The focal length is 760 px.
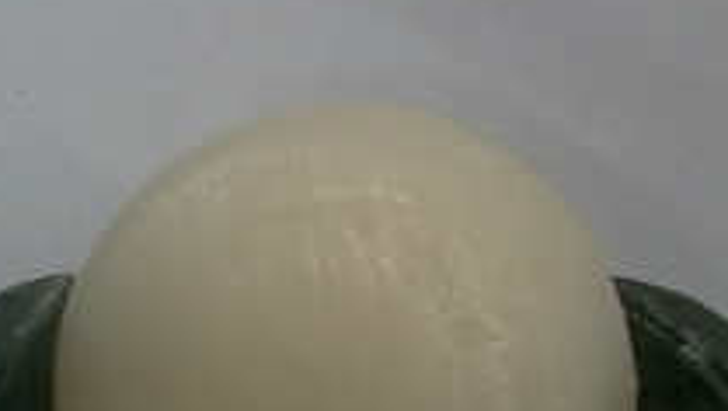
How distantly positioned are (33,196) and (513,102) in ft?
0.248

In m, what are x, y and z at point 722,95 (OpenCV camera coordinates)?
(0.053, -0.016, 0.122)

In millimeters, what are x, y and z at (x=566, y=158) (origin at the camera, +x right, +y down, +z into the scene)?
(30, -7, 119)

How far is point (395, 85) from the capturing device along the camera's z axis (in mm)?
120

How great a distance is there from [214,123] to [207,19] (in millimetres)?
17

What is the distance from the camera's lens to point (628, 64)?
0.122 m

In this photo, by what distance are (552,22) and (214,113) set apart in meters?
0.054

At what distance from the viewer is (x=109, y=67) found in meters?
0.119

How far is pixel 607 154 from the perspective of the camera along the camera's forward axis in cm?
11.9

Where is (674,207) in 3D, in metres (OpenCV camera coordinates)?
(0.045, 0.001, 0.118)

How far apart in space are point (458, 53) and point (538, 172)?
0.072 ft

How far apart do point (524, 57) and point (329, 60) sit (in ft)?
0.097

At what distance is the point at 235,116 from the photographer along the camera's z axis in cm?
11.8

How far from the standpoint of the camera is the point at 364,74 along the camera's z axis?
12.1 cm

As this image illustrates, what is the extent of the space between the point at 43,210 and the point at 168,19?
3.6cm

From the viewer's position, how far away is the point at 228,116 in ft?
0.388

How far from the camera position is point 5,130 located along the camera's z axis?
11.7 centimetres

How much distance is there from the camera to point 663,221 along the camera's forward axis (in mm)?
117
